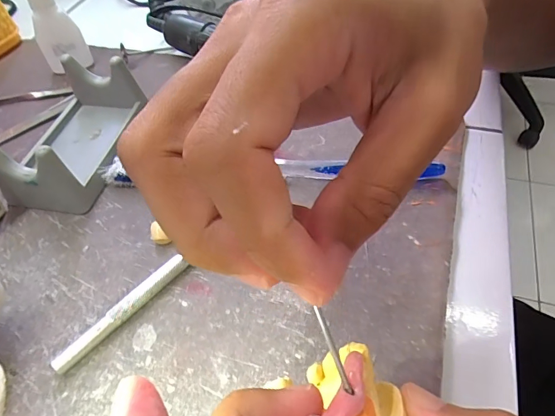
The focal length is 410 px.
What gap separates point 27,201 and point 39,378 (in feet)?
0.339

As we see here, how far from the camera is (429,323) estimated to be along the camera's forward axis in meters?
0.176

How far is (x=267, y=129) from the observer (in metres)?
0.086

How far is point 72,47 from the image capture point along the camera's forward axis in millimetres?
314

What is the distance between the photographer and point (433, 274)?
190 mm

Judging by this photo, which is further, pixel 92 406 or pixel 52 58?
pixel 52 58

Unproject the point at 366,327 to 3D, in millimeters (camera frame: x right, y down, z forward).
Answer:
(39, 52, 178)

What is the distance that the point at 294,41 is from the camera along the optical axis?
89mm

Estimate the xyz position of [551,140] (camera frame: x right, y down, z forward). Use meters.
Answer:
(0.828, -0.206, 1.208)

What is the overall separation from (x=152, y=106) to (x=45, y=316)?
141mm

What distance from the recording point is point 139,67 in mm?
324

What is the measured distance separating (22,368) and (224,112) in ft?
0.539

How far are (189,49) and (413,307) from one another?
241mm

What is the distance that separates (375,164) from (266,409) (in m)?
0.070

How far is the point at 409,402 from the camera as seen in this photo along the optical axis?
0.114 m

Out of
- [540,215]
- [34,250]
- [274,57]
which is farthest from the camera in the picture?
[540,215]

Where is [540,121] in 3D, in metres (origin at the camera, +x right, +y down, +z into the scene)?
(0.797, -0.264, 1.211)

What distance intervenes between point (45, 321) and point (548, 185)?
132.7 centimetres

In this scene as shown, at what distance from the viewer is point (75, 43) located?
1.031 ft

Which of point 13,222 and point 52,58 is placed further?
point 52,58

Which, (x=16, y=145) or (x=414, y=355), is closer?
(x=414, y=355)

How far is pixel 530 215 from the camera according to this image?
1.166 meters

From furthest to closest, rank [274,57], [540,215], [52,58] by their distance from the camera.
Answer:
[540,215] → [52,58] → [274,57]
